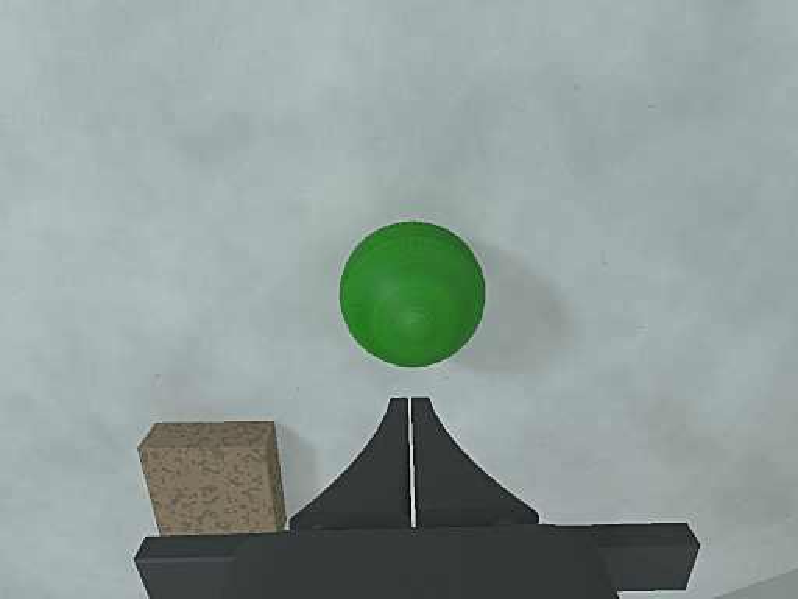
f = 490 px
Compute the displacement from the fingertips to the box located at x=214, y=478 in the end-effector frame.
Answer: 107 millimeters to the left, then 122 millimeters down, then 93 millimeters forward
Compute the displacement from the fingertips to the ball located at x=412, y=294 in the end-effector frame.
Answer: 2 millimeters to the right, then 7 millimeters up, then 61 millimeters forward
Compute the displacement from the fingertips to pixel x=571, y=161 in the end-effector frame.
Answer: 80 millimeters to the right, then 46 millimeters up, then 129 millimeters forward
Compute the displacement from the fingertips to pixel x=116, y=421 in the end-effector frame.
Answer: 170 millimeters to the left, then 103 millimeters down, then 117 millimeters forward
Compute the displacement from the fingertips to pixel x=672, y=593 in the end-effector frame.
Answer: 194 millimeters to the right, then 257 millimeters down, then 114 millimeters forward
